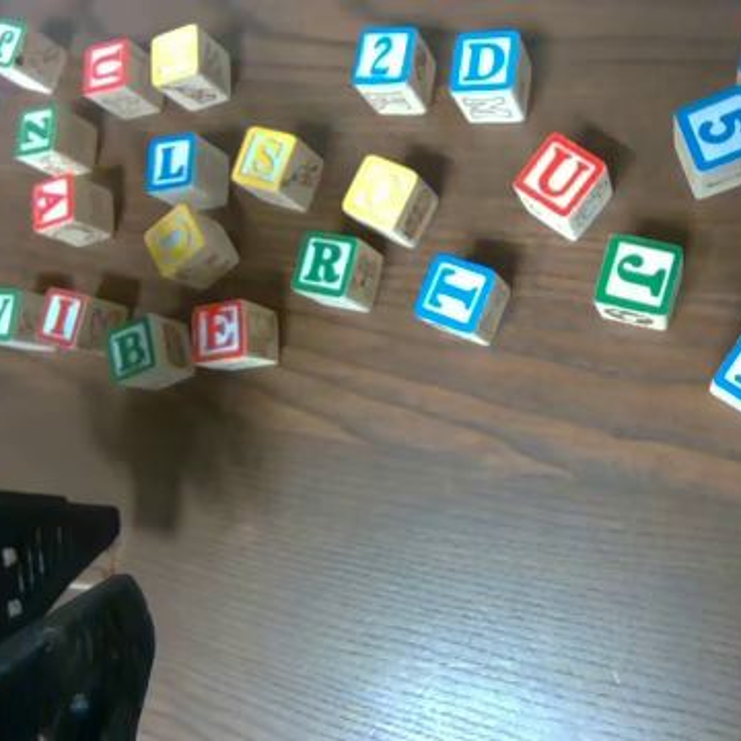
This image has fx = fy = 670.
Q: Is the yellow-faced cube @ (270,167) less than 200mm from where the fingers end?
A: No
